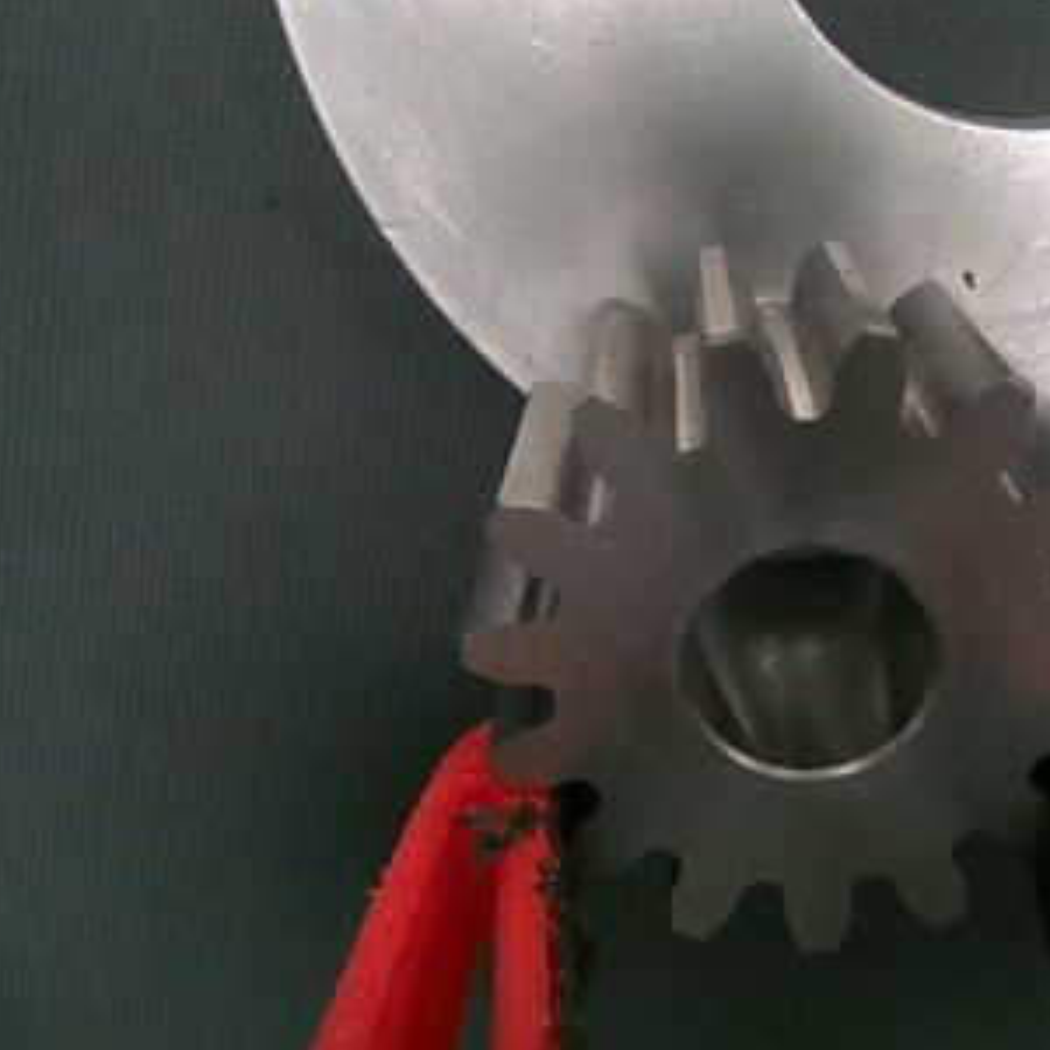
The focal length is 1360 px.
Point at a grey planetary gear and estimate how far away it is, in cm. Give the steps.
Pixel: (799, 607)
Endpoints: (596, 788), (1023, 383)
Span in the image = √((1023 − 596)² + (788 − 383)²) = 589 px
True span ≈ 3.5 cm
Depth = focal length × true span / span in the image = 1360 × 3.5 / 589 = 8.1 cm
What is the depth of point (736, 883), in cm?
8.5
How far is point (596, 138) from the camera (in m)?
0.119
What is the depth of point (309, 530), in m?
0.138
